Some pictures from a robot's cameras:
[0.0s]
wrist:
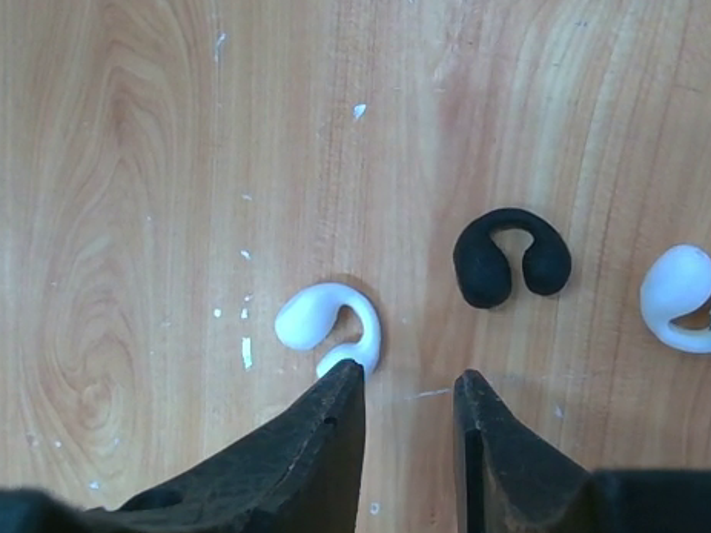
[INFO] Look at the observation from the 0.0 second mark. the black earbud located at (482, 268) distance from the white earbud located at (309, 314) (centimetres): 4.4
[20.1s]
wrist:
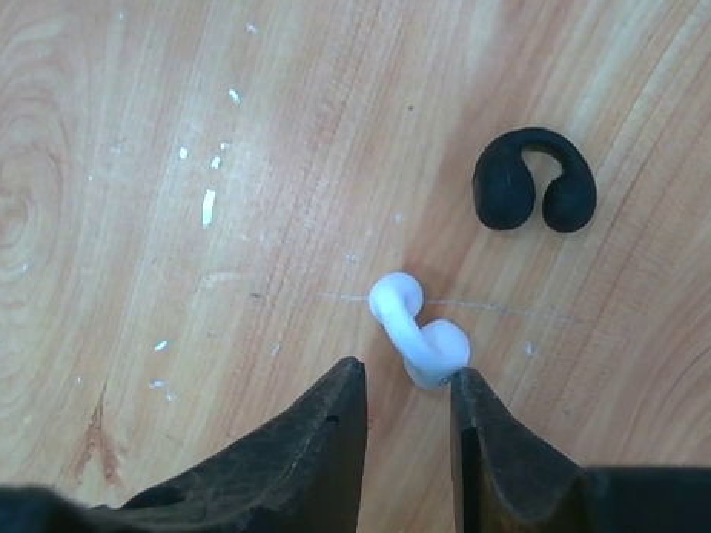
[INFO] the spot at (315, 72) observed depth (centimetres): 14.9
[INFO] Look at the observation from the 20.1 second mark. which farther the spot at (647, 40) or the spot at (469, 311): spot at (469, 311)
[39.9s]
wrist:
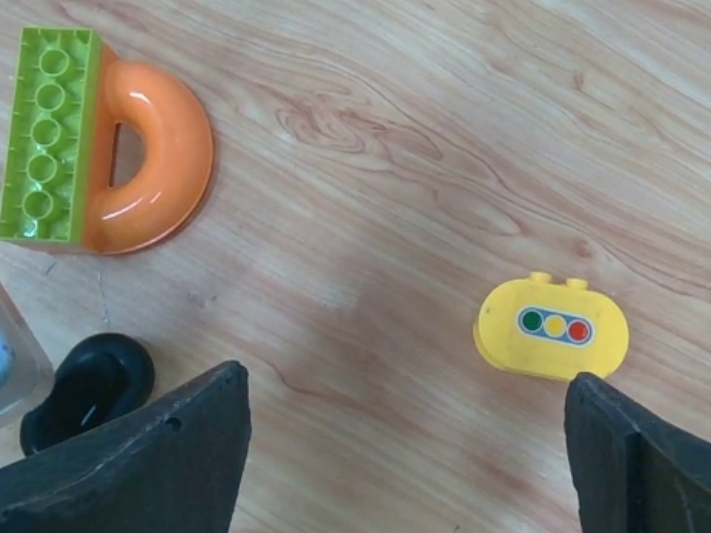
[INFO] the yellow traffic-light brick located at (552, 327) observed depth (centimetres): 26.6
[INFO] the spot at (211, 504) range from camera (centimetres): 12.3
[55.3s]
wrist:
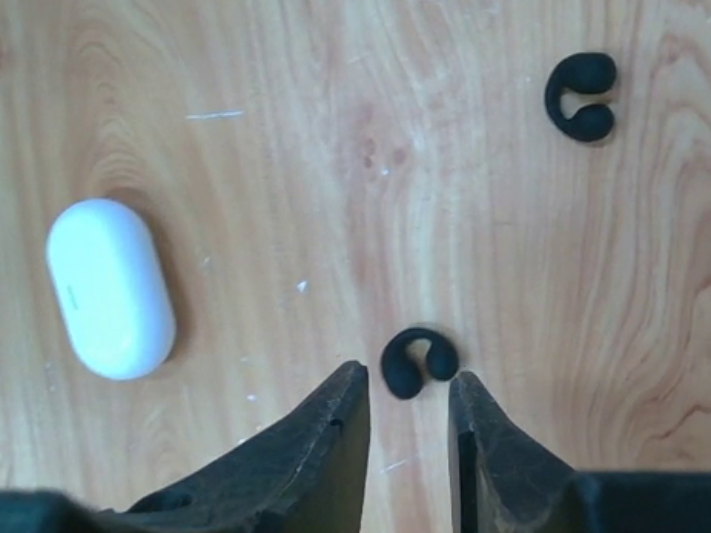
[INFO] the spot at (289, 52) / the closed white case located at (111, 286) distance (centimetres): 10.4
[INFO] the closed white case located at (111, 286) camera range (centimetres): 24.4
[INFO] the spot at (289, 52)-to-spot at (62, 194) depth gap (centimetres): 3.7
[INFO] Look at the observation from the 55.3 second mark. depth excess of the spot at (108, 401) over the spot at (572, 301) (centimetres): 6.5
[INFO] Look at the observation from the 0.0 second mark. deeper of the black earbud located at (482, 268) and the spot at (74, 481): spot at (74, 481)
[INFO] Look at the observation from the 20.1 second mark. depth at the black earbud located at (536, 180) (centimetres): 14.4
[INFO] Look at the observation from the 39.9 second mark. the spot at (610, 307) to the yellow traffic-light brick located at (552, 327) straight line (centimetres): 2.6
